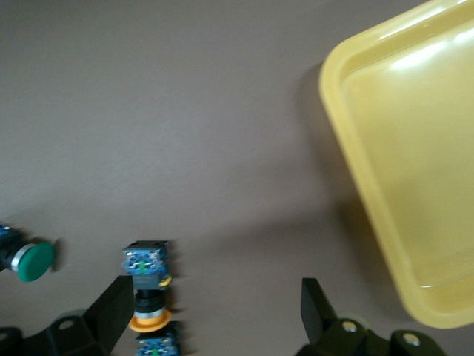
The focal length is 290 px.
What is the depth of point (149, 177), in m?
0.283
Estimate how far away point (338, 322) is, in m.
0.107
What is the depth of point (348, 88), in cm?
25.9
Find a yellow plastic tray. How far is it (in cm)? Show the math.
Location: (397, 81)
Edge pixels: (396, 17), (396, 288)
Span in the image = 288 - 17 = 271 px
Physical span ≈ 22.5 cm
Depth = focal length * physical span / span in the image = 290 * 22.5 / 271 = 24.1 cm
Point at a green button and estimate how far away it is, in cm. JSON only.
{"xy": [37, 259], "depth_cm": 27.7}
